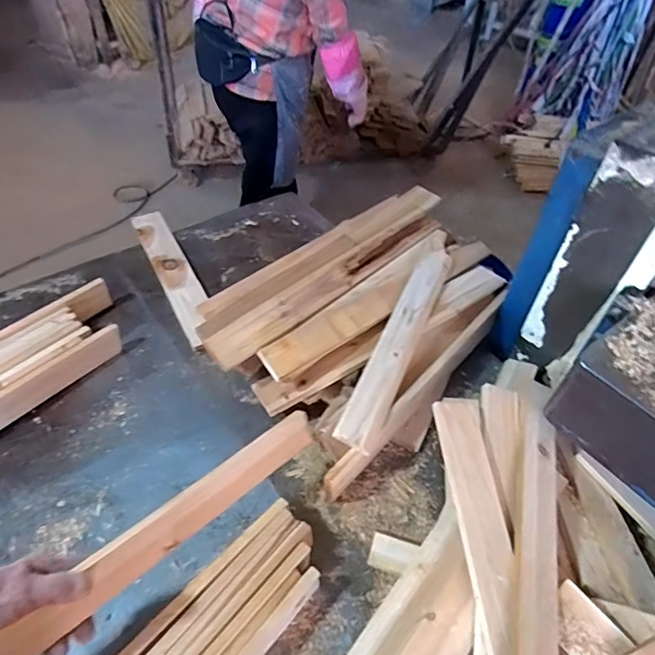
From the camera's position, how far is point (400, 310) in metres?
0.83

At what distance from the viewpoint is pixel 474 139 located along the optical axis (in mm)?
2644

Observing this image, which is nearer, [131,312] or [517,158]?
[131,312]

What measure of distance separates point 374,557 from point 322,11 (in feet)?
4.01

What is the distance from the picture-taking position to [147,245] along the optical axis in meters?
1.09

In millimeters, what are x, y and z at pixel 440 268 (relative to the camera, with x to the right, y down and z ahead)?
(212, -111, 906)

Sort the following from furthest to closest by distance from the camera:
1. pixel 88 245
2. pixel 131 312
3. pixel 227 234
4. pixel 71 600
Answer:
pixel 88 245 > pixel 227 234 > pixel 131 312 > pixel 71 600

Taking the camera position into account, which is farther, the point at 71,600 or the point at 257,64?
the point at 257,64

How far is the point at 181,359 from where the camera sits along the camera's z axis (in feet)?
2.90

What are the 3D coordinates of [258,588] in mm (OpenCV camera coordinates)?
(-84, 315, 583)

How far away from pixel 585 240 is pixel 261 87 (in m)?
1.00

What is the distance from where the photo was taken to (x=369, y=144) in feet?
7.57

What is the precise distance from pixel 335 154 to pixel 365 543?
1.95 metres

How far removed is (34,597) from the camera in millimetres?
446

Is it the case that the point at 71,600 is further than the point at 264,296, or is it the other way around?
the point at 264,296

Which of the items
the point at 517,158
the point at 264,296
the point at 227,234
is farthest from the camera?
the point at 517,158

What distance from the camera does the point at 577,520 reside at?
0.67 metres

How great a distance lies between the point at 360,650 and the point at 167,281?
29.61 inches

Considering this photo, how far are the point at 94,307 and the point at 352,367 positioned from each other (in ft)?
1.69

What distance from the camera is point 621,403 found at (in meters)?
0.56

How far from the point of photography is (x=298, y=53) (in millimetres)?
1294

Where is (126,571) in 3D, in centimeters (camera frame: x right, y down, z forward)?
(-21.6, 26.1, 51.8)

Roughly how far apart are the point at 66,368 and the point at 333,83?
1011mm
